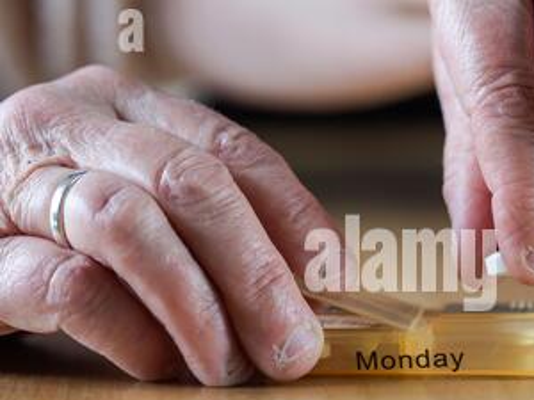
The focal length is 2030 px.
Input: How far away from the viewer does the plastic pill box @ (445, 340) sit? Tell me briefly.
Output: 0.510m.
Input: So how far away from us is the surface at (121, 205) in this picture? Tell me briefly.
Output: 0.491m.
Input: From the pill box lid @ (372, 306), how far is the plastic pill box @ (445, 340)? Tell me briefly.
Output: roughly 0.021m
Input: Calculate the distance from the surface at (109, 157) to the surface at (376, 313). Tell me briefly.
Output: About 0.078m, straight-line.
